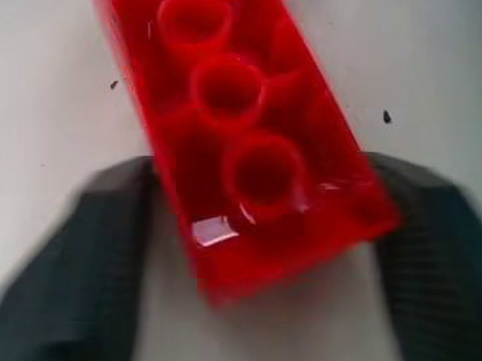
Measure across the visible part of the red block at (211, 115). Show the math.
Actual size ≈ 3.0 cm
Edges: (151, 140), (319, 72)
Apparent size = √((319 − 151)² + (140 − 72)²) = 181 px
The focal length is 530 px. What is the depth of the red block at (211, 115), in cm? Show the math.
Distance from the camera = focal length × actual size / apparent size = 530 × 3.0 / 181 = 8.8 cm
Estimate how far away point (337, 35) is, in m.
0.117
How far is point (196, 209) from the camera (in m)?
0.095
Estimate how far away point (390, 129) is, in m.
0.105
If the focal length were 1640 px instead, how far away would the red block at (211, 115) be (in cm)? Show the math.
Distance from the camera = focal length × actual size / apparent size = 1640 × 3.0 / 181 = 27.2 cm
